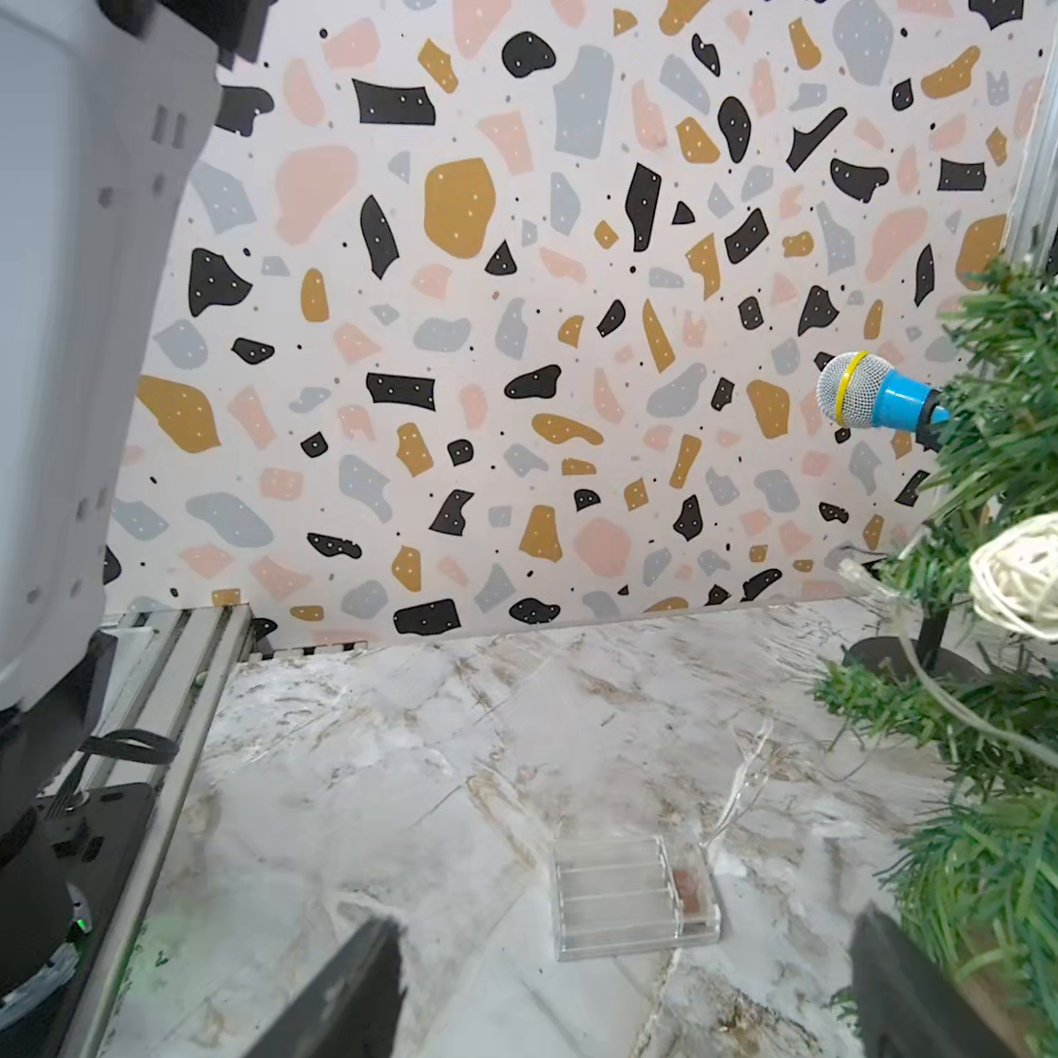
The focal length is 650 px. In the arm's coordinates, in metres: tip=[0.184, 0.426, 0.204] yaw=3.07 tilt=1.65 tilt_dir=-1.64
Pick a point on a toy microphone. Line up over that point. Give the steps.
Toy microphone: pixel (870, 394)
Going straight down, the gripper lands: below the picture
Error right in the picture ≈ 0.165 m
Error up in the picture ≈ 0.399 m
Picture right, in the arm's axes = (cos(yaw), sin(yaw)) = (cos(3.07), sin(3.07)) = (-0.997, 0.072)
Picture up, in the arm's axes = (-sin(yaw), cos(yaw)) = (-0.072, -0.997)
Move = error right × picture right + error up × picture up = 0.165 × (-0.997, 0.072) + 0.399 × (-0.072, -0.997) = (-0.193, -0.386) m
New position = tip + move = (0.184, 0.426) + (-0.193, -0.386) = (-0.009, 0.040) m
Length of the move = √((-0.193)² + (-0.386)²) = 0.432 m
Lined up before moving (within 0.02 m)? 0.432 ≥ 0.02, so no
